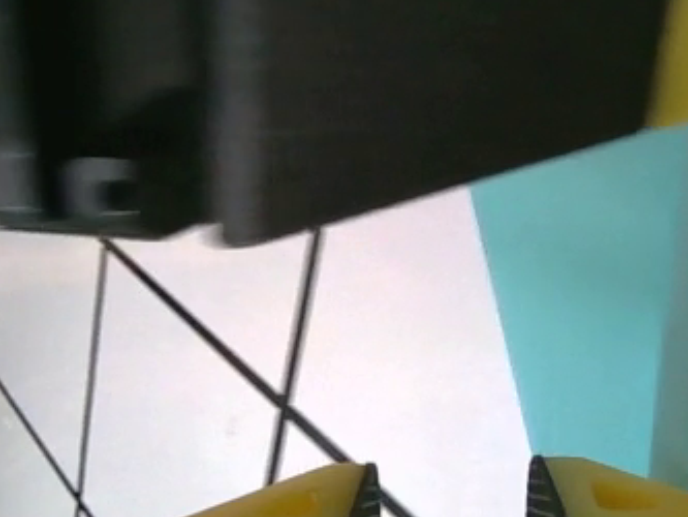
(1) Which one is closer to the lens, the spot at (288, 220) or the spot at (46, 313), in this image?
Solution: It's the spot at (288, 220).
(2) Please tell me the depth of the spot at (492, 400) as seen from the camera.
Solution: Its depth is about 147 millimeters.
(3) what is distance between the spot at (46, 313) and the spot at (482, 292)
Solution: Around 212 millimeters.
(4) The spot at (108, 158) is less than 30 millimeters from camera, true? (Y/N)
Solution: N
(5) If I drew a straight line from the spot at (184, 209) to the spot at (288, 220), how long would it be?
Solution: That's roughly 12 millimeters.
